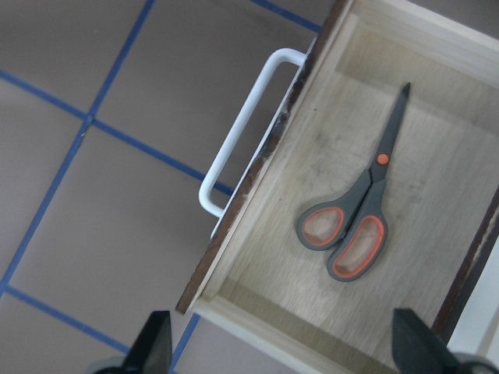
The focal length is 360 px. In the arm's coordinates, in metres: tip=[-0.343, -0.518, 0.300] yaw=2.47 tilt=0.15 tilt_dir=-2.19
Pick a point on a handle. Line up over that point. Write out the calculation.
Handle: pixel (361, 247)
Where the gripper would land: (266, 255)
Offset right in the image ≈ 0.089 m
Offset up in the image ≈ 0.008 m
Image right, in the arm's axes = (cos(yaw), sin(yaw)) = (cos(2.47), sin(2.47)) = (-0.783, 0.622)
Image up, in the arm's axes = (-sin(yaw), cos(yaw)) = (-0.622, -0.783)
Move = offset right × image right + offset up × image up = 0.089 × (-0.783, 0.622) + 0.008 × (-0.622, -0.783) = (-0.075, 0.049) m
Target = tip + move = (-0.343, -0.518) + (-0.075, 0.049) = (-0.418, -0.469) m
Distance to move = √((-0.075)² + 0.049²) = 0.090 m
Lined up before moving (within 0.02 m)? 0.090 ≥ 0.02, so no
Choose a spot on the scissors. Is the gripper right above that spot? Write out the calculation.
Scissors: pixel (351, 220)
Where the gripper would land: (266, 255)
Offset right in the image ≈ 0.080 m
Offset up in the image ≈ 0.034 m
Image right, in the arm's axes = (cos(yaw), sin(yaw)) = (cos(2.47), sin(2.47)) = (-0.783, 0.622)
Image up, in the arm's axes = (-sin(yaw), cos(yaw)) = (-0.622, -0.783)
Move = offset right × image right + offset up × image up = 0.080 × (-0.783, 0.622) + 0.034 × (-0.622, -0.783) = (-0.084, 0.023) m
Target = tip + move = (-0.343, -0.518) + (-0.084, 0.023) = (-0.427, -0.495) m
Distance to move = √((-0.084)² + 0.023²) = 0.087 m
Lined up (within 0.02 m)? 0.087 ≥ 0.02, so no
